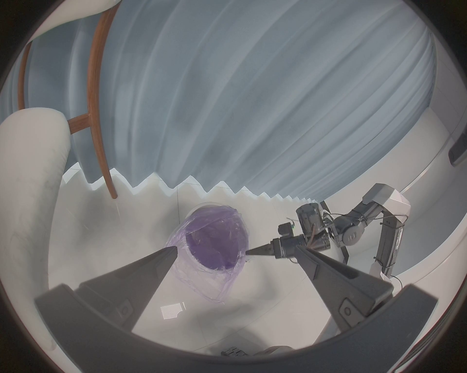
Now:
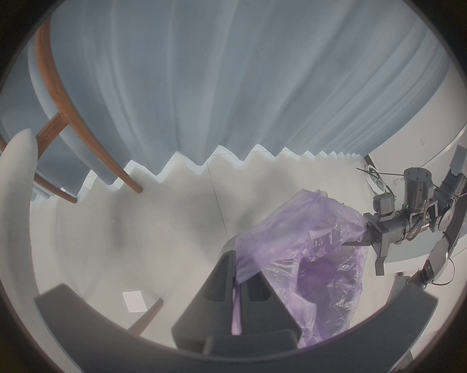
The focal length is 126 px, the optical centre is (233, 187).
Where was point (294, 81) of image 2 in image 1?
[252, 141]
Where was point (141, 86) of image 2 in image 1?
[147, 118]
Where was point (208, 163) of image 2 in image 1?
[178, 188]
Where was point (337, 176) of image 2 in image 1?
[289, 217]
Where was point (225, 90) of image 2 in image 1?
[203, 138]
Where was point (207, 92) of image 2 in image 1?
[190, 137]
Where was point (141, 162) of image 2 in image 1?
[124, 172]
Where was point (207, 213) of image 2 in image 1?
[169, 229]
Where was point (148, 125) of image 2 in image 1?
[141, 146]
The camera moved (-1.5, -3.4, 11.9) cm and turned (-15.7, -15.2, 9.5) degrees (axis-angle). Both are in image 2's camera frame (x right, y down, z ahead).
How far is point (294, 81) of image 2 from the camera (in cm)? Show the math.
In image 1: (252, 141)
Lens distortion: too large to triangulate
Depth ≈ 24.4 cm
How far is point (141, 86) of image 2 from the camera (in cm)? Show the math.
In image 1: (147, 118)
Lens distortion: too large to triangulate
Depth ≈ 19.1 cm
